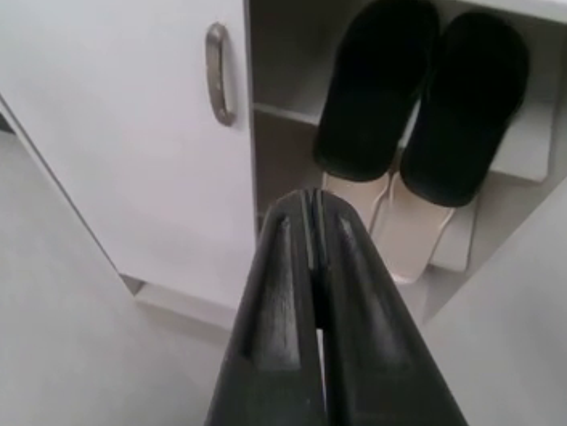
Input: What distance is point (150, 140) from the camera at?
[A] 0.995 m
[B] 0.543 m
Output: B
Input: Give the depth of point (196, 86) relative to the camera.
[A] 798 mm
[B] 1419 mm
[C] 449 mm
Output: C
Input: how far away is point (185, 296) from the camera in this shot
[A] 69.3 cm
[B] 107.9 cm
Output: B
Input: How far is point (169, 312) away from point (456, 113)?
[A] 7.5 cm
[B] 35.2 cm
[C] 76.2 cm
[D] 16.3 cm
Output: C
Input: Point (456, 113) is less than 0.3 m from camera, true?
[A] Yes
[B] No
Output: B
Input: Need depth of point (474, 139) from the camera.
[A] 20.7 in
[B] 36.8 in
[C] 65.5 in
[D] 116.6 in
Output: A
